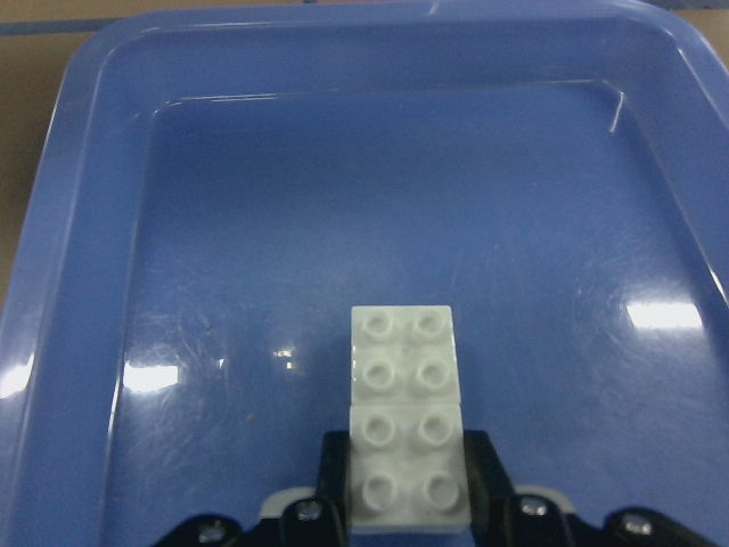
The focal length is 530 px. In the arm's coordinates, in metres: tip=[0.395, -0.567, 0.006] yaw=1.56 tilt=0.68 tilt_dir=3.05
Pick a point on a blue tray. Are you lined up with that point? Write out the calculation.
Blue tray: at (127, 228)
Going straight down, the gripper lands at: (405, 464)
Error right in the image: about -0.103 m
Error up in the image: about 0.088 m
Image right, in the arm's axes = (cos(yaw), sin(yaw)) = (cos(1.56), sin(1.56)) = (0.011, 1.000)
Image up, in the arm's axes = (-sin(yaw), cos(yaw)) = (-1.000, 0.011)
Move = error right * image right + error up * image up = -0.103 * (0.011, 1.000) + 0.088 * (-1.000, 0.011) = (-0.089, -0.102) m
Target = tip + move = (0.395, -0.567) + (-0.089, -0.102) = (0.306, -0.669) m
Length of the move = sqrt((-0.089)^2 + (-0.102)^2) = 0.135 m
Lined up (within 0.02 m)? 0.135 >= 0.02, so no
